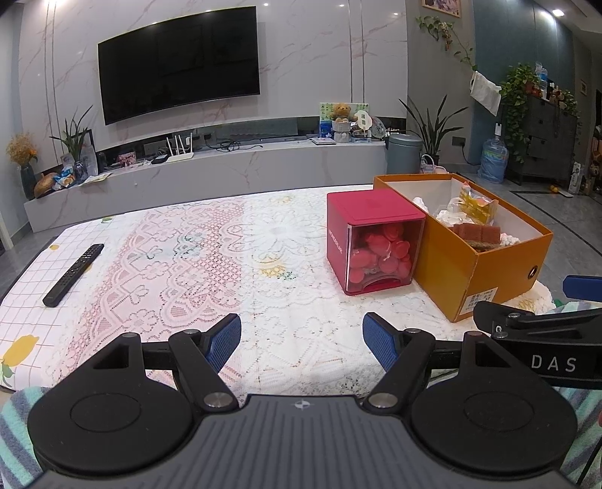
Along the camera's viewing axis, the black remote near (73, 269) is 45 centimetres out.
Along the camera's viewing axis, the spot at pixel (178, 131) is 177 centimetres out.
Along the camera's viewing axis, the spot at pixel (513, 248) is 29 centimetres out.
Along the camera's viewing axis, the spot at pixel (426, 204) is 56 centimetres out.
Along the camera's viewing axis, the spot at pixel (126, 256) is 51 centimetres out.
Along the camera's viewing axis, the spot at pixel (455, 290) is 32 centimetres out.
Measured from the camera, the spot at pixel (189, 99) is 158 centimetres away.
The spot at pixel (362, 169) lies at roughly 191 centimetres from the camera.
